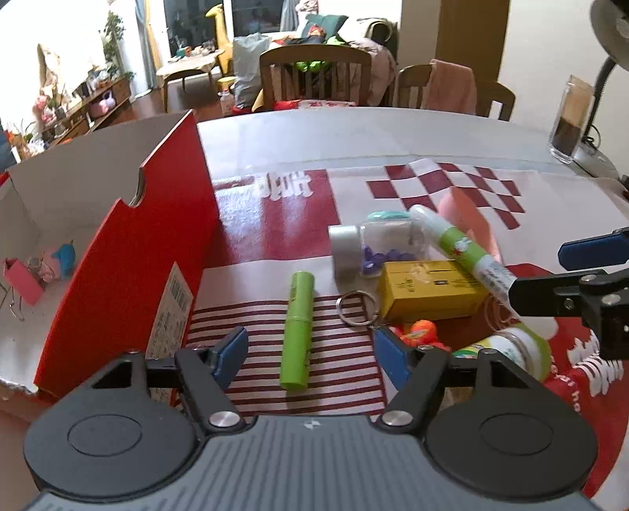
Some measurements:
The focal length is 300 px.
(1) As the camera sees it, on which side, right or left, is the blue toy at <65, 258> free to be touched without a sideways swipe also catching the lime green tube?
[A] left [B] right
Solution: [A]
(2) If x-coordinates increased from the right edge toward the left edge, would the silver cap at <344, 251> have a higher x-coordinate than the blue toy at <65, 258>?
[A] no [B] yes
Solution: [A]
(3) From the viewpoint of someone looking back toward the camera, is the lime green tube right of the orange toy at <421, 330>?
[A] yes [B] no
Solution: [A]
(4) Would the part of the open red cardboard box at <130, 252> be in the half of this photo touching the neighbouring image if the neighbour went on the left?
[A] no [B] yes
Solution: [B]
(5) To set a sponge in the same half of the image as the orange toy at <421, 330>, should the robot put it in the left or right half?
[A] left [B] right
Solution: [B]
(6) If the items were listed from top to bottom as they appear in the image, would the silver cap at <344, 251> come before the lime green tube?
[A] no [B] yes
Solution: [B]
